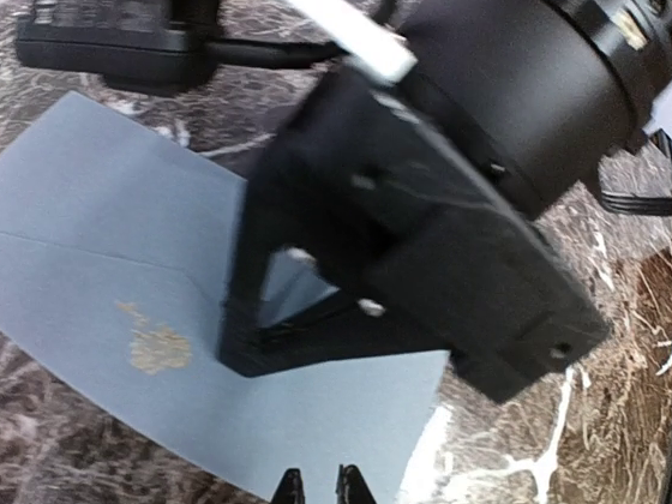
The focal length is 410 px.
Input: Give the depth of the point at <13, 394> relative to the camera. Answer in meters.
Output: 0.108 m
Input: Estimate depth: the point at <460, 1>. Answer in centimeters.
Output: 6.8 cm
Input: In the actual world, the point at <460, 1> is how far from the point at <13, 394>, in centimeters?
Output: 17.4 cm
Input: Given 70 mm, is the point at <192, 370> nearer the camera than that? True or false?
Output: false
